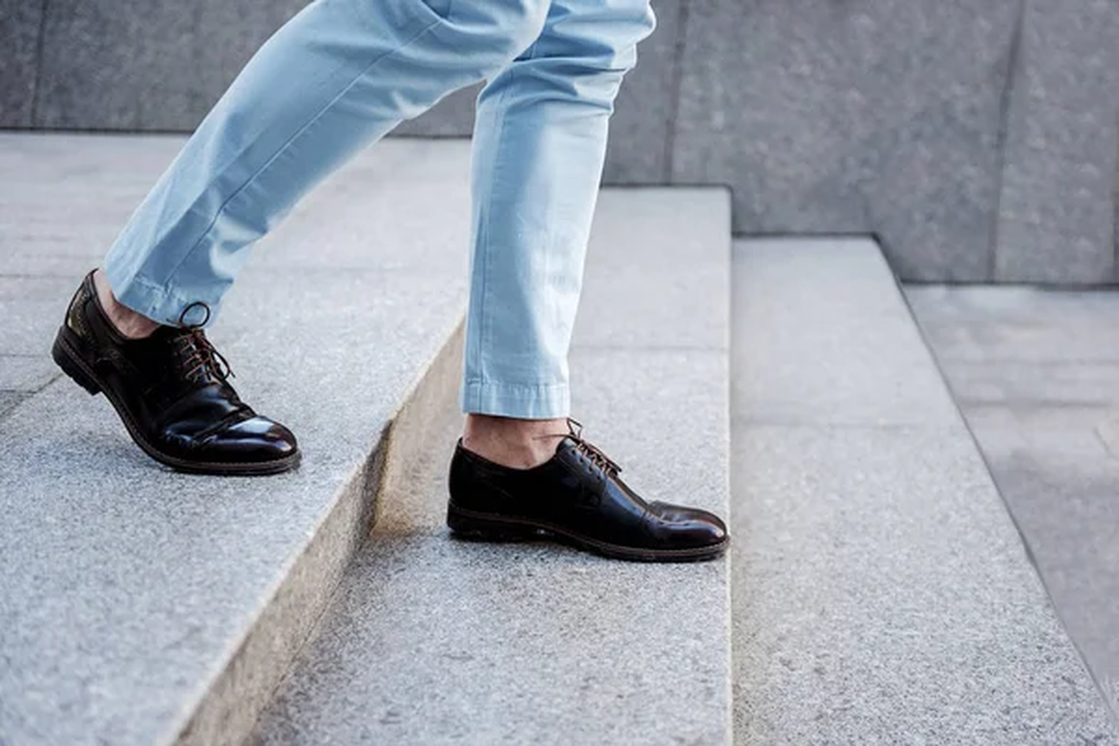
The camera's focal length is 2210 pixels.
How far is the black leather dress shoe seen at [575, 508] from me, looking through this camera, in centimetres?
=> 230.2 centimetres
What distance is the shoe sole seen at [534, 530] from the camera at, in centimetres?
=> 233.4 centimetres
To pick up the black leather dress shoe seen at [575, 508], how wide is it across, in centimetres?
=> 11.7 centimetres
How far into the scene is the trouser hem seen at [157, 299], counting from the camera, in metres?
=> 2.184 metres
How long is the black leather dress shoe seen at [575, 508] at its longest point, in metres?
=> 0.294 metres
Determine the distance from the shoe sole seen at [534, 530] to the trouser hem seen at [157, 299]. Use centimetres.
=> 46.6 centimetres
